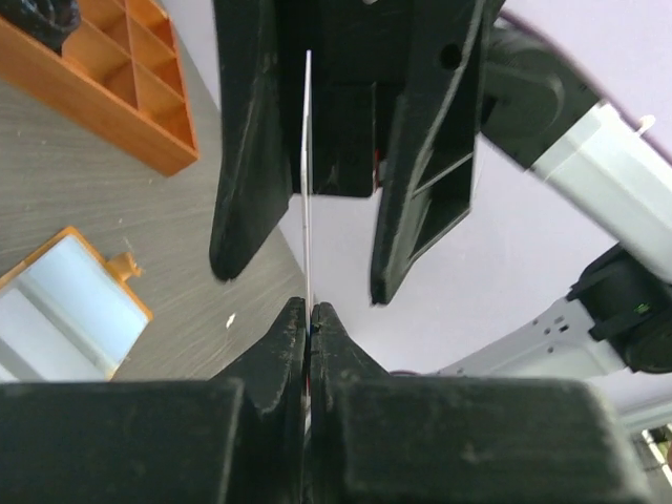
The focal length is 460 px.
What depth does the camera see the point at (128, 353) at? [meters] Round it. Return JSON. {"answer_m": 0.36}
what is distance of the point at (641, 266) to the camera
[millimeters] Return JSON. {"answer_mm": 384}
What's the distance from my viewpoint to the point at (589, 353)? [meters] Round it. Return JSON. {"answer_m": 0.39}
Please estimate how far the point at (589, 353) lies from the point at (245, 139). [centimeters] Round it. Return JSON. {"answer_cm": 36}
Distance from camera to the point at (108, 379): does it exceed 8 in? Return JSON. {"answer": true}
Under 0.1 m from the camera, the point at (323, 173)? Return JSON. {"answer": false}
